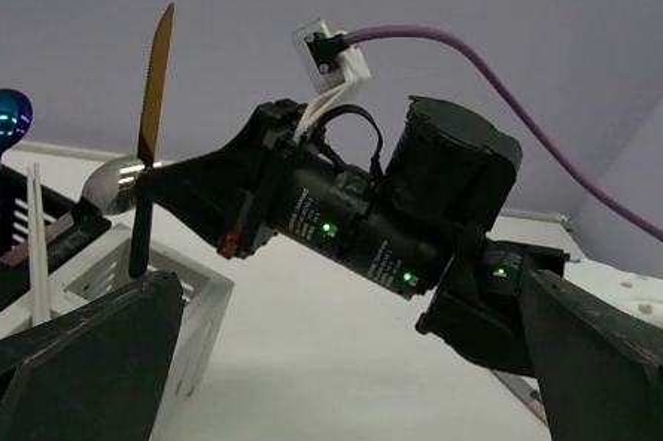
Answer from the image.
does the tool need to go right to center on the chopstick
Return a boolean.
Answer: false
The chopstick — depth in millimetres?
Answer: 376 mm
